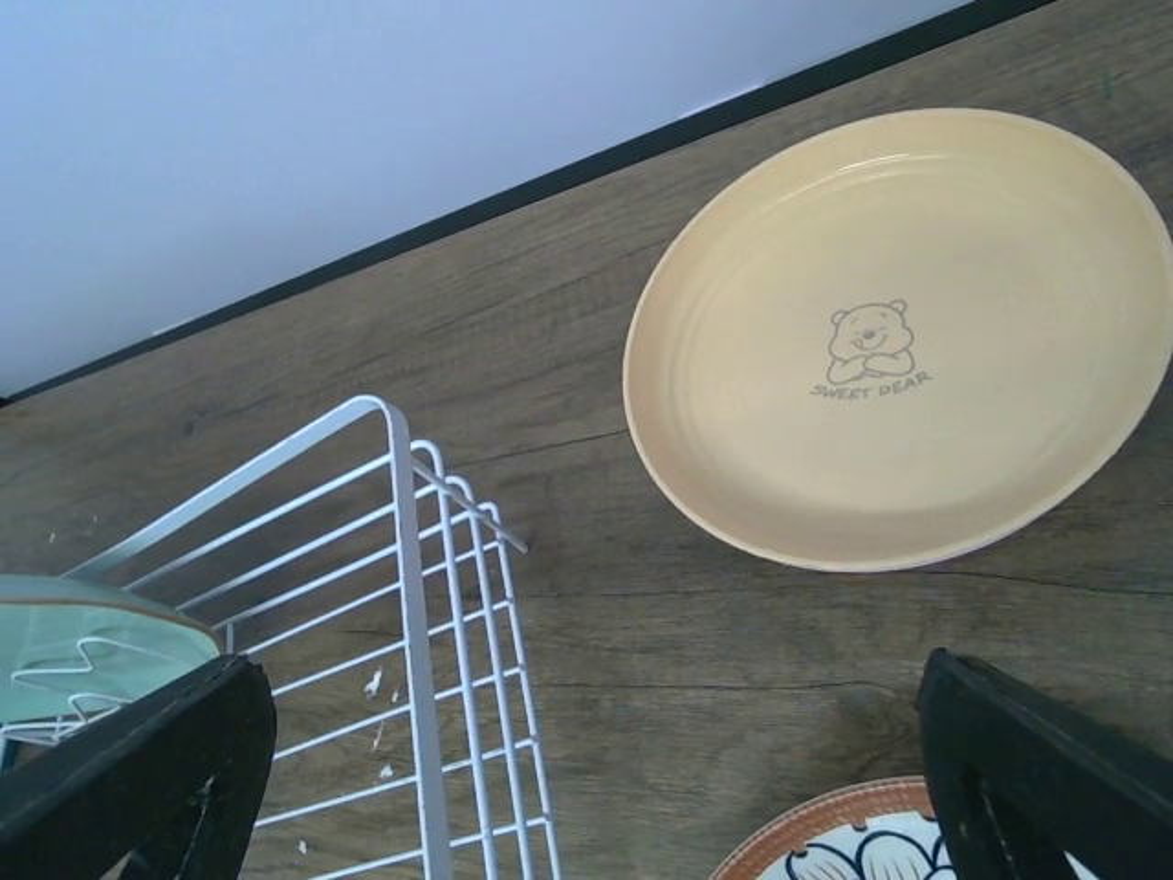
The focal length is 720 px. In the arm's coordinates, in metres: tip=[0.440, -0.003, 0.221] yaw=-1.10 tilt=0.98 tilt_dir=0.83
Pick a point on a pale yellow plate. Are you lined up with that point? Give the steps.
Pale yellow plate: pixel (906, 334)
Spot straight below the gripper: (857, 756)
Error right in the image ≈ 0.046 m
Error up in the image ≈ 0.154 m
Image right, in the arm's axes = (cos(yaw), sin(yaw)) = (cos(-1.10), sin(-1.10)) = (0.454, -0.891)
Image up, in the arm's axes = (-sin(yaw), cos(yaw)) = (0.891, 0.454)
Move = error right × image right + error up × image up = 0.046 × (0.454, -0.891) + 0.154 × (0.891, 0.454) = (0.158, 0.029) m
New position = tip + move = (0.440, -0.003) + (0.158, 0.029) = (0.598, 0.026) m
Distance to move = √(0.158² + 0.029²) = 0.161 m
Lined up (within 0.02 m)? 0.161 ≥ 0.02, so no
